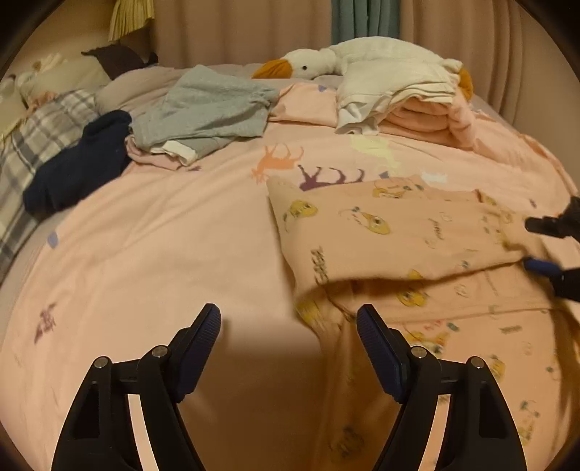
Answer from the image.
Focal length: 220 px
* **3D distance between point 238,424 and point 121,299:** 14 cm
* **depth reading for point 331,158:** 28 cm
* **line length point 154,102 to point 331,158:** 58 cm
